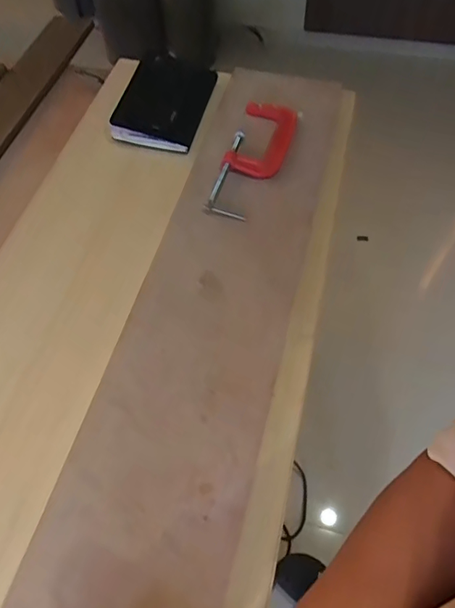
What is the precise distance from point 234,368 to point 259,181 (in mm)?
319

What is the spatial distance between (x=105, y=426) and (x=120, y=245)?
0.352 m

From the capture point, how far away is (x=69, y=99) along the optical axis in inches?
37.88

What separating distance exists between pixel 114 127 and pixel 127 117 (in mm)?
30

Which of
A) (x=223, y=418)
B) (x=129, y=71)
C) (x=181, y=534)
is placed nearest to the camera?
(x=181, y=534)

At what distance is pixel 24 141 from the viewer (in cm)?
92.3

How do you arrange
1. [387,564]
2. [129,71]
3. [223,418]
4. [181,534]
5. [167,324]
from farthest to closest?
[129,71], [167,324], [223,418], [181,534], [387,564]

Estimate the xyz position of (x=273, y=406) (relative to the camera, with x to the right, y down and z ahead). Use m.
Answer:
(0.059, 0.131, 0.585)

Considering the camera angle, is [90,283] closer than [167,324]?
No

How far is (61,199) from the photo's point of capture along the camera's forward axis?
78.2cm

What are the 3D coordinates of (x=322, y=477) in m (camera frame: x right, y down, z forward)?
(0.231, 0.422, 1.119)

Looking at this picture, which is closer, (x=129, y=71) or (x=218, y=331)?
(x=218, y=331)

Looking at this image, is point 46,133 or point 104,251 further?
point 46,133

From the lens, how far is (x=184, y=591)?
0.466 metres

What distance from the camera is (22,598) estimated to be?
460mm

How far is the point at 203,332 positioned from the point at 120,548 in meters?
0.276

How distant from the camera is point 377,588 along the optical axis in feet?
1.006

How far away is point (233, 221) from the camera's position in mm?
718

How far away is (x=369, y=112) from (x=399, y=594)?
0.922 meters

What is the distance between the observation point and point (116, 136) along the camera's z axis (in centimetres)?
82.0

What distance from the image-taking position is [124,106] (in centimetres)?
79.9

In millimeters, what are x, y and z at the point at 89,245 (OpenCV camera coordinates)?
(-234, -99, 776)

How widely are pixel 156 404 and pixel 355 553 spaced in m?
0.302
